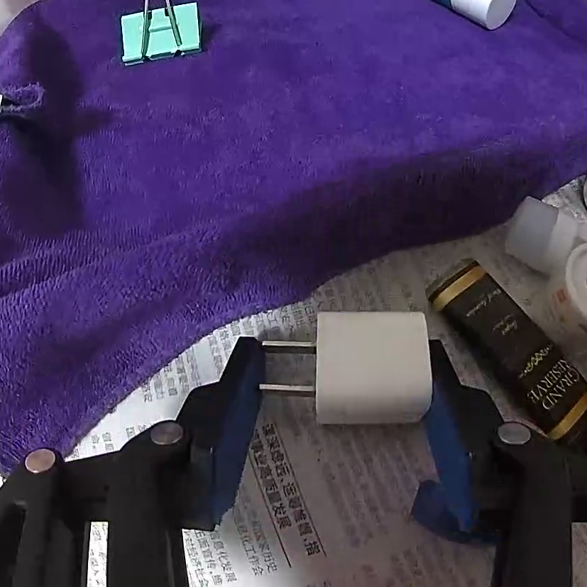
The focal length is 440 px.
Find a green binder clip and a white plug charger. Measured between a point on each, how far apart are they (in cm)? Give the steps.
Green binder clip: at (160, 31), depth ≈ 18.7 cm
White plug charger: at (372, 368), depth ≈ 10.0 cm
Gap across the image ≈ 16.6 cm
Depth gap = 18.7 - 10.0 = 8.7 cm
Total distance = √(gap across the image² + depth gap²) = √(16.6² + 8.7²) = 18.7 cm
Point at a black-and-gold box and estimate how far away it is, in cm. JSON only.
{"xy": [516, 350], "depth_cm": 12.0}
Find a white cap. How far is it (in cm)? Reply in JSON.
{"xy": [544, 233], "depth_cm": 13.3}
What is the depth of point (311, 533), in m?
0.097
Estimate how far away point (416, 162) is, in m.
0.120
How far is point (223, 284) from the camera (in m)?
0.112
